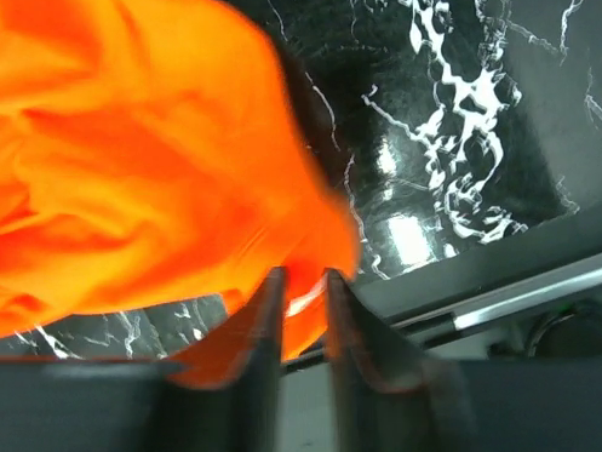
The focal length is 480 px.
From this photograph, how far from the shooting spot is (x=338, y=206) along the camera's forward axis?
1.041ft

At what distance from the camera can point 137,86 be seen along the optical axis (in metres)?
0.301

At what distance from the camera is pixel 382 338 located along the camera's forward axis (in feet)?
0.300

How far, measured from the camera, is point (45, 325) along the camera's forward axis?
0.367 metres

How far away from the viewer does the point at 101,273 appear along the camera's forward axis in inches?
12.22

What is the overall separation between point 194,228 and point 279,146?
76mm

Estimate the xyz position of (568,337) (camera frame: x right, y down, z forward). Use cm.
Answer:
(16.7, 7.0, 29.2)

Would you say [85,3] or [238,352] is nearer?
[238,352]

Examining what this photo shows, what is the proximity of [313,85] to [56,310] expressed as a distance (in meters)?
0.234

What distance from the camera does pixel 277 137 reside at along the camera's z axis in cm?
29.8

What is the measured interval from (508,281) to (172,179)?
23.4 cm

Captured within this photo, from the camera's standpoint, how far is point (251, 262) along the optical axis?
1.002ft

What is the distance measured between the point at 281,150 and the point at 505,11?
15.8 cm

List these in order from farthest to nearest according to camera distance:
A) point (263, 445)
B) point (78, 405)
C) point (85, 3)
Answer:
point (85, 3) → point (263, 445) → point (78, 405)

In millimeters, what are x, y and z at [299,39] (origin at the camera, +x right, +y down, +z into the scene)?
(-1, -117, 295)

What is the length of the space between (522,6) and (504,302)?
18.8 cm

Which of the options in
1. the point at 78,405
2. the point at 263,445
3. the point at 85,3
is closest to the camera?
the point at 78,405

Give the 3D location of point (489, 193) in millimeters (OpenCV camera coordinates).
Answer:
(123, -21, 305)

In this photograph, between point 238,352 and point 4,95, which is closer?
point 238,352

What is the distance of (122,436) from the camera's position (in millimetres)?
32

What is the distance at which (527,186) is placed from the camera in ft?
0.987

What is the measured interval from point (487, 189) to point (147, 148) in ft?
0.728

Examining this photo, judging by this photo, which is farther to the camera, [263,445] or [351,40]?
[351,40]
